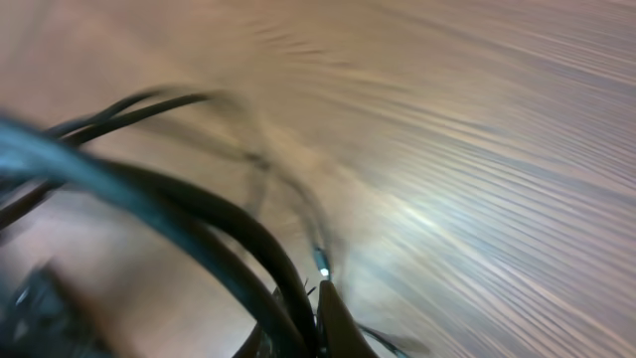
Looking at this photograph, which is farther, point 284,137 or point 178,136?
point 178,136

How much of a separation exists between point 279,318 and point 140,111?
0.54m

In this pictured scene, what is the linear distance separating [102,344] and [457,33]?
0.60 m

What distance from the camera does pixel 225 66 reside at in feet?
1.58

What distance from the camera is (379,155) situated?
0.38 m

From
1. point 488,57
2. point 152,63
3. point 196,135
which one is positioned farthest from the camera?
point 152,63

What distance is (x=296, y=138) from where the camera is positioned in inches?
16.49

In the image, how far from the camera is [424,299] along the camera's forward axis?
0.33 meters

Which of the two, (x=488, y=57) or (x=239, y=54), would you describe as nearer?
(x=488, y=57)

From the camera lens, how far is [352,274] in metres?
0.36

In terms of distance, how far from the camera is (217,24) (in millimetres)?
508

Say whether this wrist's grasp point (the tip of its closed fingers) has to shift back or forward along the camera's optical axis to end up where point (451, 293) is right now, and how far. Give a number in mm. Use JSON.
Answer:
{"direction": "forward", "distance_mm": 230}

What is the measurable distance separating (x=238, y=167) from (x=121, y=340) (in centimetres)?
28.2

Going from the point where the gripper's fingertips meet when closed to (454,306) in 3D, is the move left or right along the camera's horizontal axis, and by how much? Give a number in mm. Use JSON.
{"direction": "right", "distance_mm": 140}

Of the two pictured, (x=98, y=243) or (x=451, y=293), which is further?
(x=98, y=243)

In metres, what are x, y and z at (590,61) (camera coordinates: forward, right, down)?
(0.335, 0.289, -0.122)

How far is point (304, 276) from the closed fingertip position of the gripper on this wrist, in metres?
0.29

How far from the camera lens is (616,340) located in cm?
27.9

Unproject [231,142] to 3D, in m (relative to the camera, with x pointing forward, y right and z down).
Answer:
(0.448, -0.117, -0.048)

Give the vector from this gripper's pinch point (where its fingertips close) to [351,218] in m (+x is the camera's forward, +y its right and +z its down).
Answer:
(0.279, 0.042, 0.012)

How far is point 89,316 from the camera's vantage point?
45.2cm

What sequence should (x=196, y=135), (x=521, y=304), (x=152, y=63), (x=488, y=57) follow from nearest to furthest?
(x=521, y=304), (x=488, y=57), (x=196, y=135), (x=152, y=63)

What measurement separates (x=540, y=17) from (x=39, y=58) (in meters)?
0.85

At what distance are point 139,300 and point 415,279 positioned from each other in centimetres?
36.4

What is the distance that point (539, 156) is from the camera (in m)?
0.33

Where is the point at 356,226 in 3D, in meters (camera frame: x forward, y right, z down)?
(0.370, 0.047, 0.056)

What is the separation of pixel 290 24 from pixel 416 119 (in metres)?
0.23
